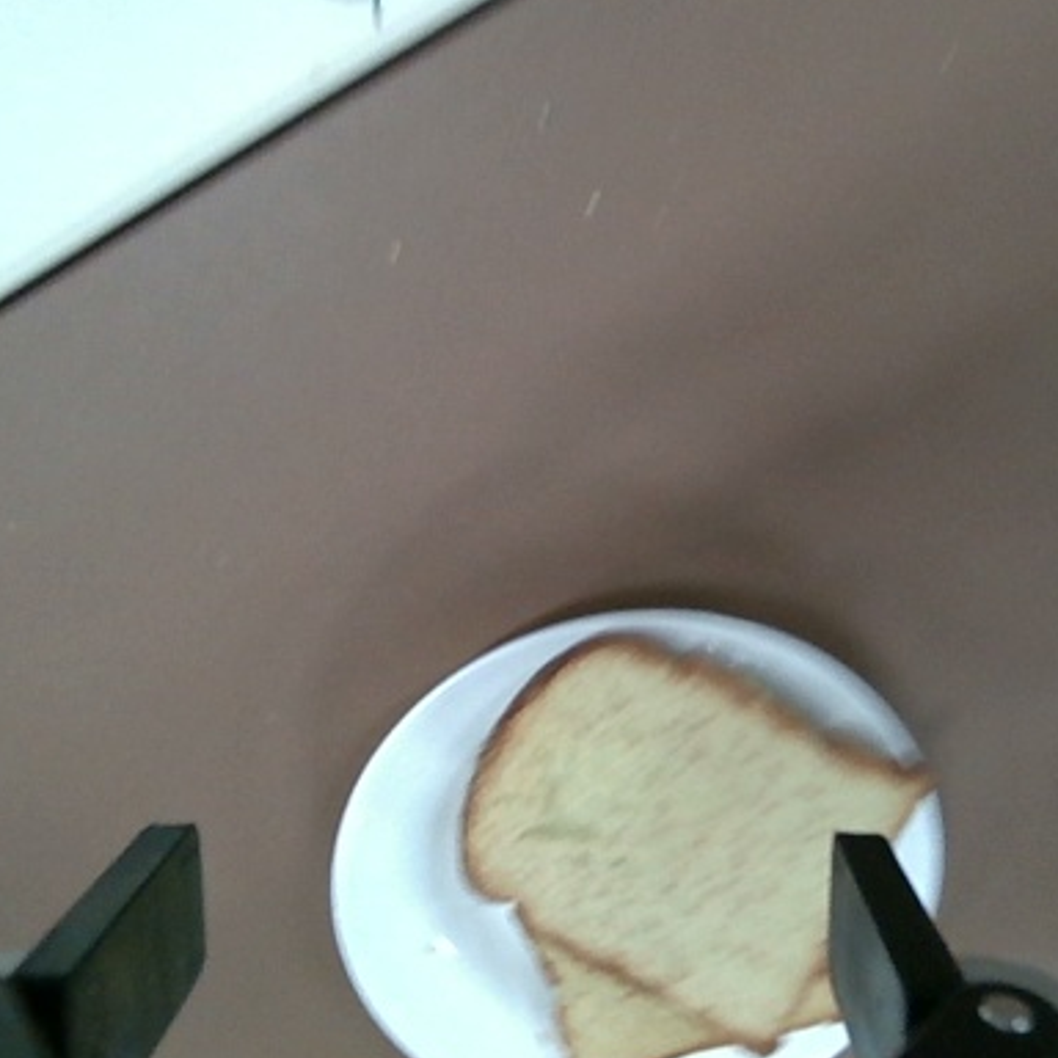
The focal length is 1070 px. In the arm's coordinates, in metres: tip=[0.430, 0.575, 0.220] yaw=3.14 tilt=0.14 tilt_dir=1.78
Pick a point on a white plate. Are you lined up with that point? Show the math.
White plate: at (444, 973)
Where the gripper would land: (540, 480)
Offset right in the picture ≈ -0.043 m
Offset up in the picture ≈ -0.193 m
Picture right, in the arm's axes = (cos(yaw), sin(yaw)) = (cos(3.14), sin(3.14)) = (-1.000, 0.002)
Picture up, in the arm's axes = (-sin(yaw), cos(yaw)) = (-0.002, -1.000)
Move = offset right × picture right + offset up × picture up = -0.043 × (-1.000, 0.002) + (-0.193) × (-0.002, -1.000) = (0.043, 0.193) m
Target = tip + move = (0.430, 0.575) + (0.043, 0.193) = (0.473, 0.768) m
Distance to move = √(0.043² + 0.193²) = 0.198 m
Lined up (within 0.02 m)? 0.198 ≥ 0.02, so no
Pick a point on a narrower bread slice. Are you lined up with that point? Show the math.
Narrower bread slice: at (659, 808)
Where the gripper would land: (540, 480)
Offset right in the picture ≈ 0.039 m
Offset up in the picture ≈ -0.108 m
Picture right, in the arm's axes = (cos(yaw), sin(yaw)) = (cos(3.14), sin(3.14)) = (-1.000, 0.002)
Picture up, in the arm's axes = (-sin(yaw), cos(yaw)) = (-0.002, -1.000)
Move = offset right × picture right + offset up × picture up = 0.039 × (-1.000, 0.002) + (-0.108) × (-0.002, -1.000) = (-0.039, 0.108) m
Target = tip + move = (0.430, 0.575) + (-0.039, 0.108) = (0.391, 0.683) m
Distance to move = √((-0.039)² + 0.108²) = 0.115 m
Lined up (within 0.02 m)? 0.115 ≥ 0.02, so no
